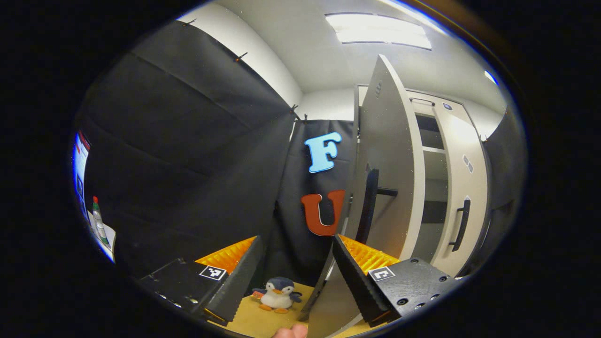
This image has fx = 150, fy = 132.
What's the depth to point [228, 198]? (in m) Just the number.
0.705
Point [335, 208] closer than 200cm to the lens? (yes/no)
yes
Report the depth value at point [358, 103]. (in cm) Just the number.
44.5
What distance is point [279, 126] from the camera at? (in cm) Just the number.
109.0
